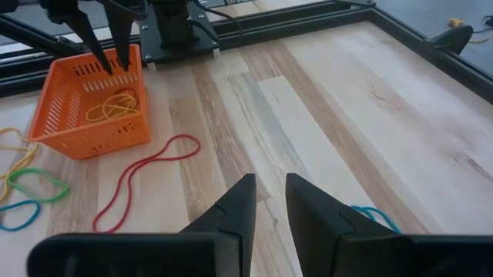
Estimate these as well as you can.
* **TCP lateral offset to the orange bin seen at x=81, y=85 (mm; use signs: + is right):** -249
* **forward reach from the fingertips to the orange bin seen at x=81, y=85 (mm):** 262
